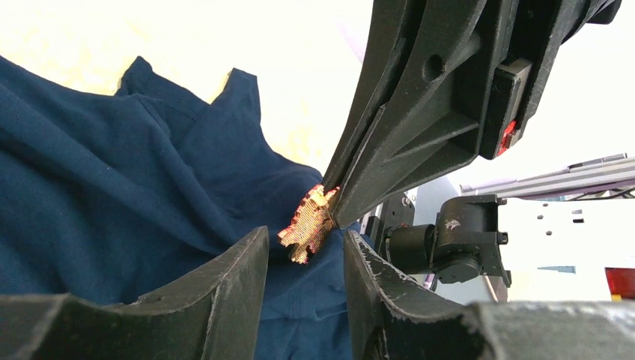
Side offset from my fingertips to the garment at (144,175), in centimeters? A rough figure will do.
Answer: left: 10 cm
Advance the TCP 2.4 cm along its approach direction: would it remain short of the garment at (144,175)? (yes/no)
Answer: yes
